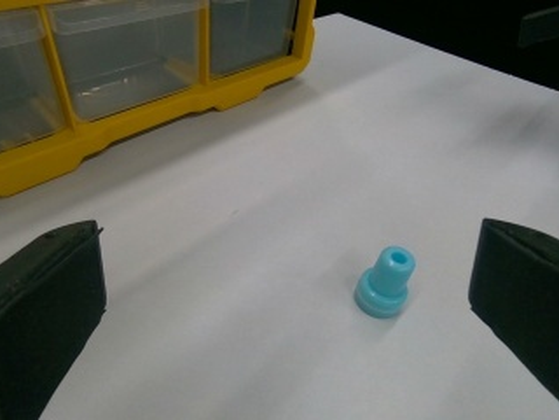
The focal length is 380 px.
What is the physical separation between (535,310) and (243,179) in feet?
0.73

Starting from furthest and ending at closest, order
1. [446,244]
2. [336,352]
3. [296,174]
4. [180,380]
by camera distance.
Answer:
[296,174] > [446,244] > [336,352] > [180,380]

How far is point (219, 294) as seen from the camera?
0.21 meters

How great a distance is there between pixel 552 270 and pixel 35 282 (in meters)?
0.09

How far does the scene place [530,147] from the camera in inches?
14.60

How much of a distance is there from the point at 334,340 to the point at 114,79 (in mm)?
229

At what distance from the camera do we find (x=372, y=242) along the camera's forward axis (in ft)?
0.83

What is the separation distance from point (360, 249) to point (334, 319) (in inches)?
2.25

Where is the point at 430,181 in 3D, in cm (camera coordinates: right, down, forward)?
(11.9, -2.3, 31.3)

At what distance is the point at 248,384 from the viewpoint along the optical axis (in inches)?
6.91

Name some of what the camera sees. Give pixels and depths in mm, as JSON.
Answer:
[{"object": "organizer", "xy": [7, 165], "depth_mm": 225}]

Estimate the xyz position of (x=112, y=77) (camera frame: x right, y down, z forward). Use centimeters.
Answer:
(-12.0, -9.5, 26.3)

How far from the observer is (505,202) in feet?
1.00

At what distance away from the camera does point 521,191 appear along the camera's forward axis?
31.9 cm

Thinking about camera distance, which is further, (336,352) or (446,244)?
(446,244)

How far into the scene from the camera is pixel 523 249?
0.259 ft

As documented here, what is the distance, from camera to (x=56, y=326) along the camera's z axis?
6.9 centimetres

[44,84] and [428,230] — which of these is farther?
[428,230]
